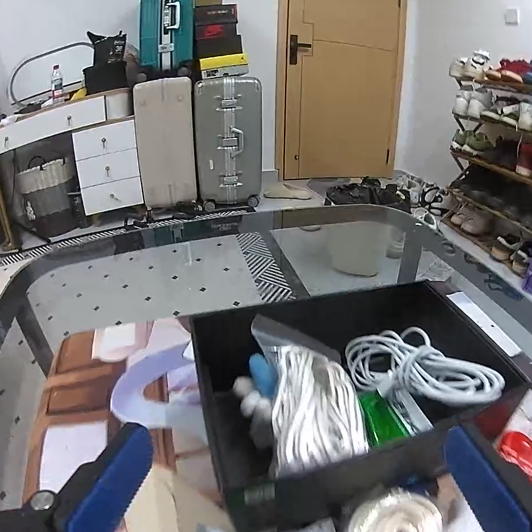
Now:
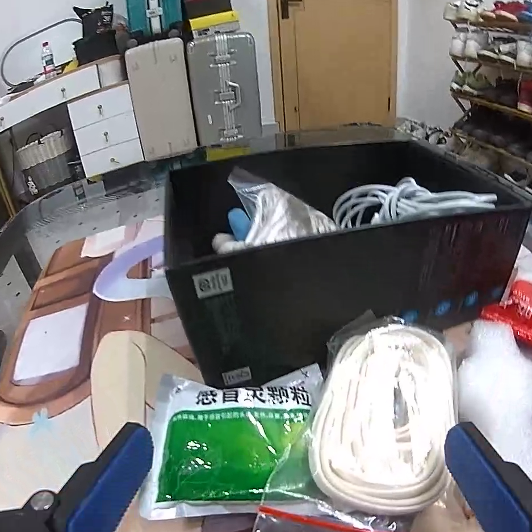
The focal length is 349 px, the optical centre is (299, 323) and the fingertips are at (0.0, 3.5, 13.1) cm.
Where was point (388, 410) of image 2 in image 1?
out of view
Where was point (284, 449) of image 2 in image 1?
out of view
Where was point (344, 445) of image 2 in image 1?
out of view
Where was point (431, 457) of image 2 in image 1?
out of view
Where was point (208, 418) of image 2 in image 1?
out of view
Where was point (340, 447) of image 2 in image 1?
out of view
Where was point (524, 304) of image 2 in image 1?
[511, 458]
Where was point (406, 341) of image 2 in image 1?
[407, 510]
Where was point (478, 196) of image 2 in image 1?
[486, 375]
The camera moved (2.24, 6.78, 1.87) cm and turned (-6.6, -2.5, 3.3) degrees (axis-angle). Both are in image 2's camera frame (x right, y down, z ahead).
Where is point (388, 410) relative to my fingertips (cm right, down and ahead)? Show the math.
Match in image 1: out of view, so can't triangulate
Estimated depth ≈ 12.6 cm
Right of the camera ≈ 3.3 cm
Down from the camera ≈ 3.3 cm
Offset = (right, down, depth) − fingertips = (3.3, 3.3, 12.6) − (0.0, 3.5, 13.1) = (3.3, -0.2, -0.5) cm
Between the fingers? maybe
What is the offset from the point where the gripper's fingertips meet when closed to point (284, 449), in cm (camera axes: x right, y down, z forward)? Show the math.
Match in image 1: out of view, so can't triangulate
Estimated depth ≈ 12.4 cm
Right of the camera ≈ -0.6 cm
Down from the camera ≈ 4.7 cm
Offset = (right, down, depth) − fingertips = (-0.6, 4.7, 12.4) − (0.0, 3.5, 13.1) = (-0.6, 1.2, -0.7) cm
Between the fingers? maybe
